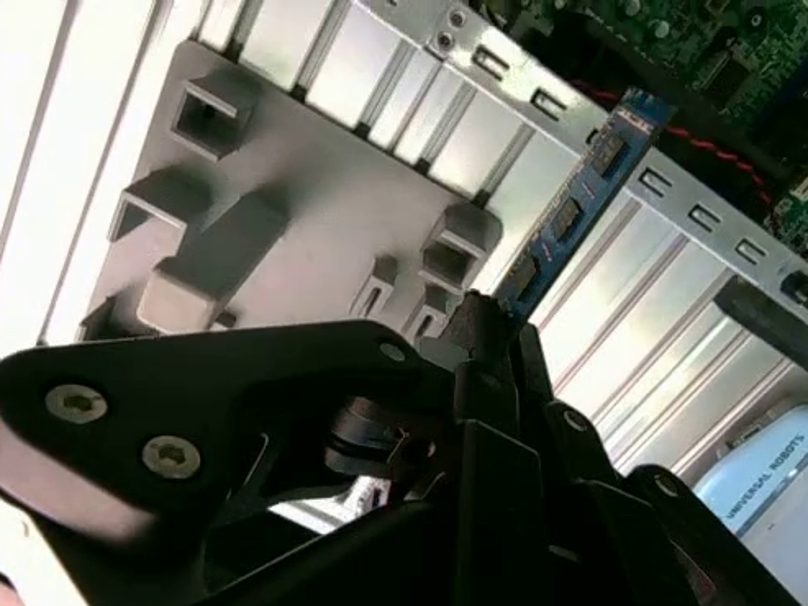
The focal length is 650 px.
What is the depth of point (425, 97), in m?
0.36
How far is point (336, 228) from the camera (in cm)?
39.3
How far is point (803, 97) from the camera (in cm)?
32.0
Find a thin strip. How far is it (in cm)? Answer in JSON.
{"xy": [579, 195], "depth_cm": 15.1}
